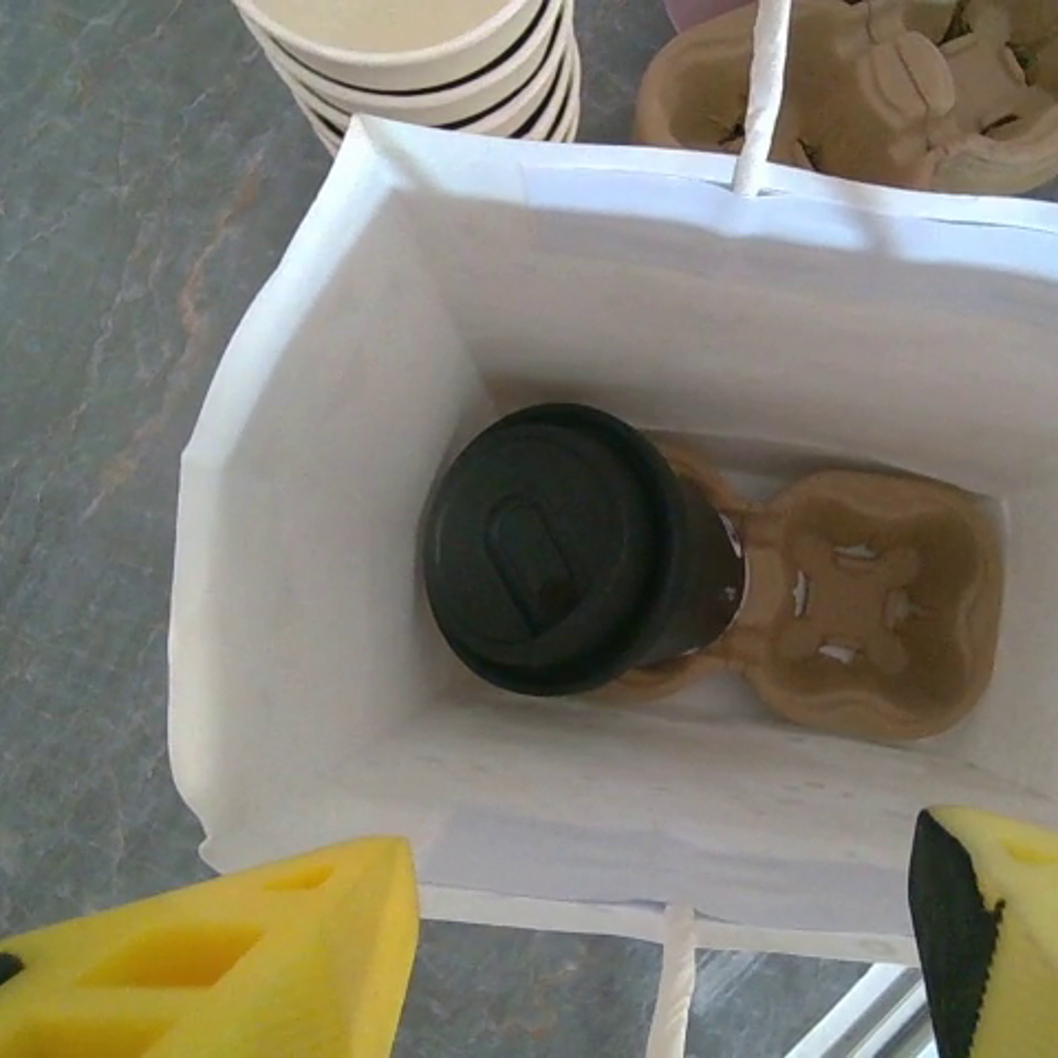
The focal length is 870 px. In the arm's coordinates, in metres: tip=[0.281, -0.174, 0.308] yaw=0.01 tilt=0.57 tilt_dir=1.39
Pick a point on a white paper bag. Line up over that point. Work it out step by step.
White paper bag: pixel (838, 331)
Spot straight below the gripper: (592, 684)
Error right in the picture ≈ 0.052 m
Error up in the picture ≈ 0.090 m
Picture right, in the arm's axes = (cos(yaw), sin(yaw)) = (cos(0.01), sin(0.01)) = (1.000, 0.010)
Picture up, in the arm's axes = (-sin(yaw), cos(yaw)) = (-0.010, 1.000)
Move = error right × picture right + error up × picture up = 0.052 × (1.000, 0.010) + 0.090 × (-0.010, 1.000) = (0.051, 0.091) m
Goal = tip + move = (0.281, -0.174) + (0.051, 0.091) = (0.332, -0.083) m
Distance to move = √(0.051² + 0.091²) = 0.104 m
Lined up already (within 0.02 m)? 0.104 ≥ 0.02, so no
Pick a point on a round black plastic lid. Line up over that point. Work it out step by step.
Round black plastic lid: pixel (563, 552)
Spot straight below the gripper: (592, 684)
Error right in the picture ≈ -0.011 m
Error up in the picture ≈ 0.045 m
Picture right, in the arm's axes = (cos(yaw), sin(yaw)) = (cos(0.01), sin(0.01)) = (1.000, 0.010)
Picture up, in the arm's axes = (-sin(yaw), cos(yaw)) = (-0.010, 1.000)
Move = error right × picture right + error up × picture up = -0.011 × (1.000, 0.010) + 0.045 × (-0.010, 1.000) = (-0.011, 0.045) m
Goal = tip + move = (0.281, -0.174) + (-0.011, 0.045) = (0.270, -0.129) m
Distance to move = √((-0.011)² + 0.045²) = 0.046 m
Lined up already (within 0.02 m)? 0.046 ≥ 0.02, so no
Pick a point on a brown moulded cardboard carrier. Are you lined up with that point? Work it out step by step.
Brown moulded cardboard carrier: pixel (871, 607)
Spot straight below the gripper: (592, 684)
Error right in the picture ≈ 0.126 m
Error up in the picture ≈ 0.031 m
Picture right, in the arm's axes = (cos(yaw), sin(yaw)) = (cos(0.01), sin(0.01)) = (1.000, 0.010)
Picture up, in the arm's axes = (-sin(yaw), cos(yaw)) = (-0.010, 1.000)
Move = error right × picture right + error up × picture up = 0.126 × (1.000, 0.010) + 0.031 × (-0.010, 1.000) = (0.126, 0.032) m
Goal = tip + move = (0.281, -0.174) + (0.126, 0.032) = (0.407, -0.142) m
Distance to move = √(0.126² + 0.032²) = 0.130 m
Lined up (within 0.02 m)? 0.130 ≥ 0.02, so no
